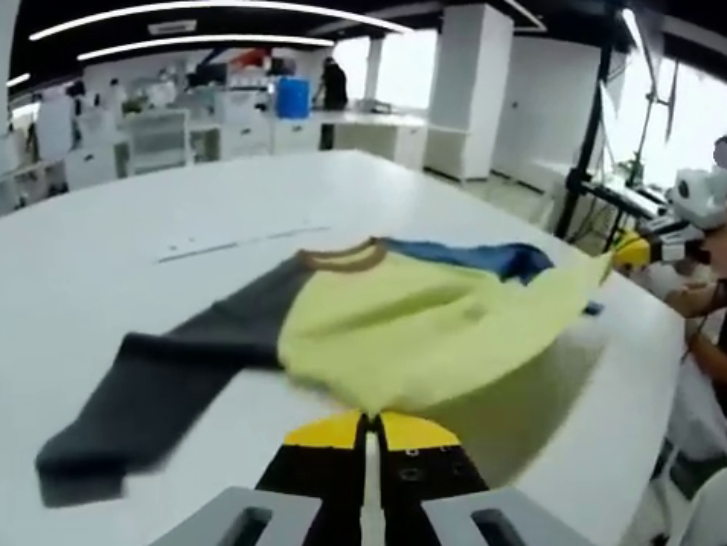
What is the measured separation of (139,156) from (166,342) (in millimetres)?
2088

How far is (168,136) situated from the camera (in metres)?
1.72

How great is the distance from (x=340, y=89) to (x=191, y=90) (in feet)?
9.62

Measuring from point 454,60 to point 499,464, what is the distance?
15.510 feet

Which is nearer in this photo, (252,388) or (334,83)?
(252,388)

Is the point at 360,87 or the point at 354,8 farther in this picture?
the point at 360,87

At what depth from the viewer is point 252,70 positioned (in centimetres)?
487.2

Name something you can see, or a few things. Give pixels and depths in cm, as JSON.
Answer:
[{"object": "garment", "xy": [403, 337], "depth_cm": 31.2}]

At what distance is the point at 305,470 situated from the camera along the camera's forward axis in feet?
0.23

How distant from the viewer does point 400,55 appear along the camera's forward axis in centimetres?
490.0

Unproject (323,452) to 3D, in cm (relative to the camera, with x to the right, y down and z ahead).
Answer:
(-1.1, 4.9, 7.9)

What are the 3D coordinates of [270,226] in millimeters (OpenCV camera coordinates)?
(-154, -77, 518)

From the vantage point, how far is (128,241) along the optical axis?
16.96 inches

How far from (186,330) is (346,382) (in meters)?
0.17

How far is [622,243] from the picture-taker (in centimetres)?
30.2

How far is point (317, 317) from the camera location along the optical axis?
327 mm

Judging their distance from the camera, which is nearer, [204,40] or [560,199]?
[560,199]

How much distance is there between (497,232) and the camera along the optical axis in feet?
1.98
